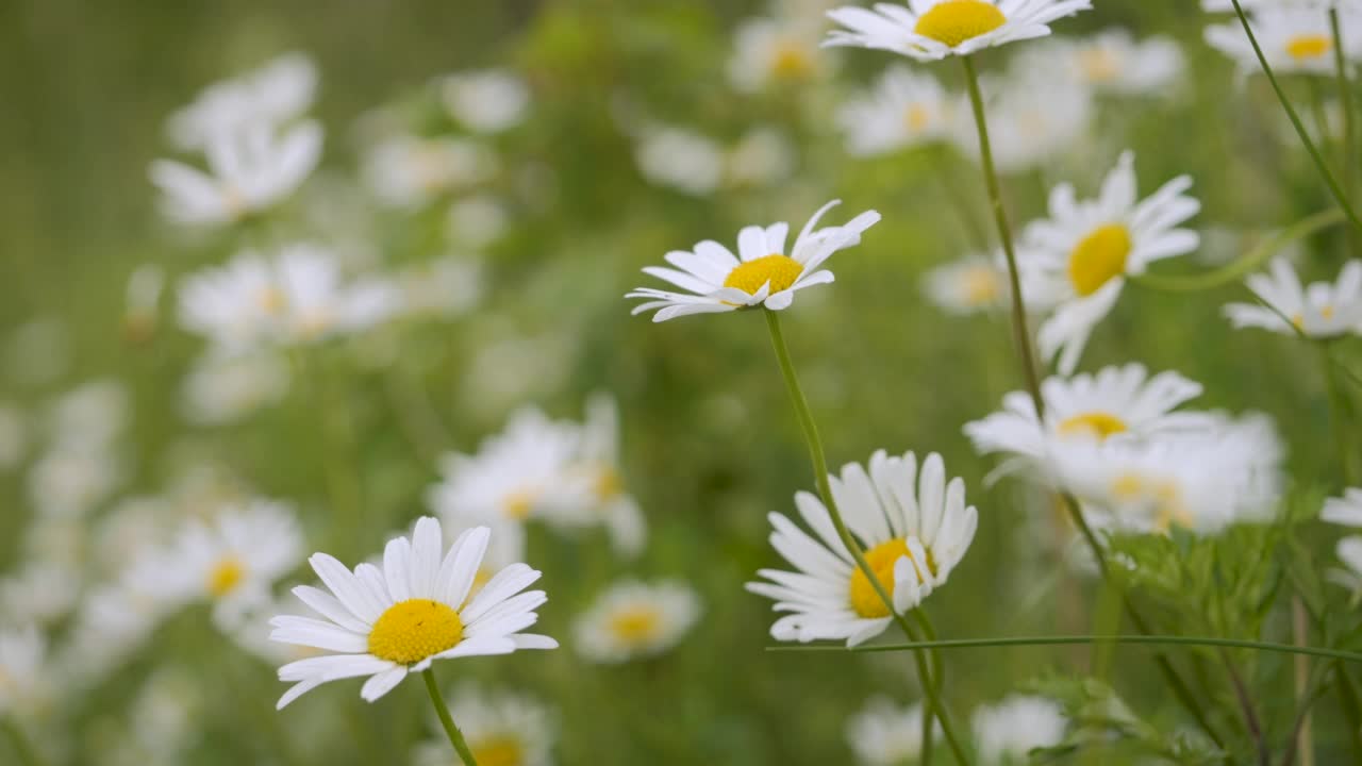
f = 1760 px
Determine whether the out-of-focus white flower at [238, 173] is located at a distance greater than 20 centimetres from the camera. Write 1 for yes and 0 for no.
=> 1
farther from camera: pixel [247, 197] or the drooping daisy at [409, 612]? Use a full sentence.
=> Of pixel [247, 197] and the drooping daisy at [409, 612], the more distant from the viewpoint is pixel [247, 197].
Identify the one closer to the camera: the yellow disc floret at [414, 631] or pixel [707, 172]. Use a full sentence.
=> When the yellow disc floret at [414, 631] and pixel [707, 172] are compared by distance to the camera, the closer is the yellow disc floret at [414, 631].
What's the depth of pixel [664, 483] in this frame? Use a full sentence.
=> Pixel [664, 483] has a depth from the camera of 55.7 centimetres.
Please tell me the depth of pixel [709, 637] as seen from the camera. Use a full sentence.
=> Pixel [709, 637] has a depth from the camera of 50.2 centimetres.
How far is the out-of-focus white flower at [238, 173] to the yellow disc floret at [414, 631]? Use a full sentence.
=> Taking depth into account, the out-of-focus white flower at [238, 173] and the yellow disc floret at [414, 631] are 23.2 centimetres apart.
